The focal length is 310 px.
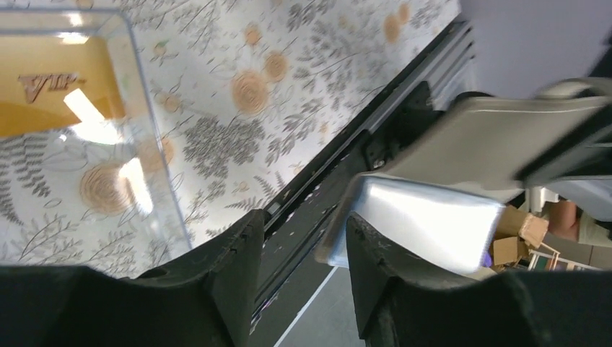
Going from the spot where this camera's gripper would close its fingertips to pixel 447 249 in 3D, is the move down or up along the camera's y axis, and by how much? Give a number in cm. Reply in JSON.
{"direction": "down", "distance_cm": 2.5}

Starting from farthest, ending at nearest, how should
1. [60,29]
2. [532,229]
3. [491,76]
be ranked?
[532,229], [491,76], [60,29]

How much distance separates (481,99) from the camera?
4.32 inches

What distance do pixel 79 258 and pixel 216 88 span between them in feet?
0.566

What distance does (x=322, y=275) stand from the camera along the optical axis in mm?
421

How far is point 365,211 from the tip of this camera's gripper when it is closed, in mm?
45

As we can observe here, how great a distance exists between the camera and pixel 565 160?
16.0 centimetres

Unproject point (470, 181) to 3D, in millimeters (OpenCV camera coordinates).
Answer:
(88, 3, 166)

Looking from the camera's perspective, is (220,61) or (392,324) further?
(220,61)

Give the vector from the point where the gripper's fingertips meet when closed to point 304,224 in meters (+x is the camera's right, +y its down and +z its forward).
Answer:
(-0.001, 0.040, 0.236)

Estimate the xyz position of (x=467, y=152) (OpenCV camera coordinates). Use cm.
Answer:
(7.1, -1.1, 13.7)

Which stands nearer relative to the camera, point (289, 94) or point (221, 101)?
point (221, 101)

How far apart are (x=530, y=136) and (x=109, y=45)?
10.44 inches

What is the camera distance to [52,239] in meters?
0.215

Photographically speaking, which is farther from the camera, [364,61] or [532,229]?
[532,229]

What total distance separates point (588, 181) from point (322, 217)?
33.0 cm

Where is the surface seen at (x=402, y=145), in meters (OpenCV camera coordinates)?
(0.148, -0.049, 0.484)

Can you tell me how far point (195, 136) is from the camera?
0.898ft

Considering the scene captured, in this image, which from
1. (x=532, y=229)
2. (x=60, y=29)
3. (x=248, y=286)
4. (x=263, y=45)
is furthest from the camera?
(x=532, y=229)

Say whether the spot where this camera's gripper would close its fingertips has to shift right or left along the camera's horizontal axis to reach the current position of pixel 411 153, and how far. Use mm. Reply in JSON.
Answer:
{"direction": "right", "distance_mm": 48}

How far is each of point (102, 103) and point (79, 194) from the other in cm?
6.8

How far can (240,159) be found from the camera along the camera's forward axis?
308 millimetres

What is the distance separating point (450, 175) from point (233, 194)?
21.2 centimetres

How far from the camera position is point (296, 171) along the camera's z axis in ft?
1.191

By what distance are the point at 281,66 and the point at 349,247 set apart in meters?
0.241

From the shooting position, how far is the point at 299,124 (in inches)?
13.94

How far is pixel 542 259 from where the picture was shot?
3641 mm
